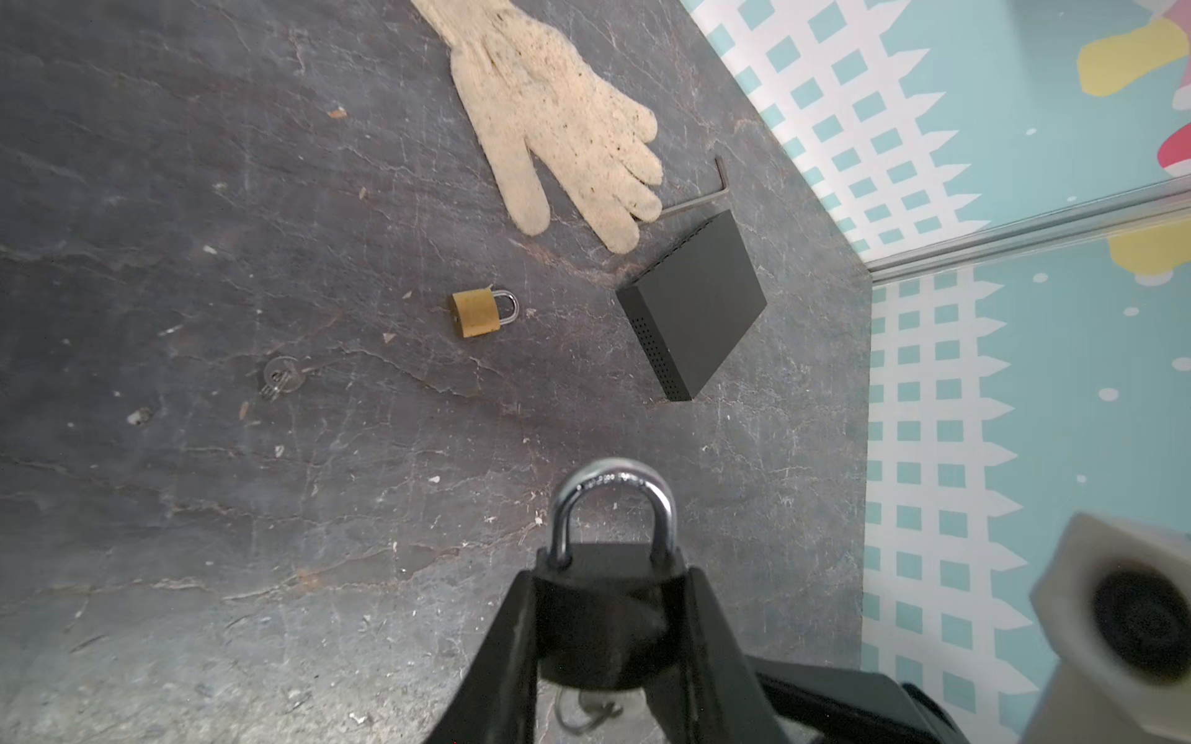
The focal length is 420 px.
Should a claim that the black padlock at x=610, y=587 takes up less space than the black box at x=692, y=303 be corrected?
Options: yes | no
no
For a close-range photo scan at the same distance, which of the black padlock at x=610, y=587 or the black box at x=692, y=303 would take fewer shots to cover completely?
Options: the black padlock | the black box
the black padlock
